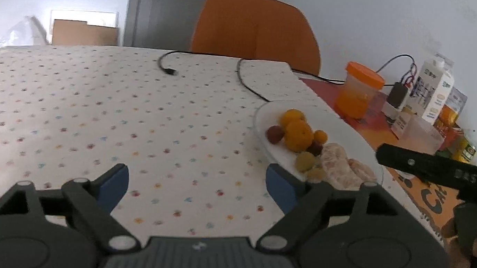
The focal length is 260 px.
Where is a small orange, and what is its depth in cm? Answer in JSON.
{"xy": [292, 114], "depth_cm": 36.3}
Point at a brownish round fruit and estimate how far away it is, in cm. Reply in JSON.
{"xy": [275, 133], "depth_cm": 34.0}
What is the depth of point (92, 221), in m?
0.07
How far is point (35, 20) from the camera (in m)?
1.39
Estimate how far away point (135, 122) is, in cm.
32.7
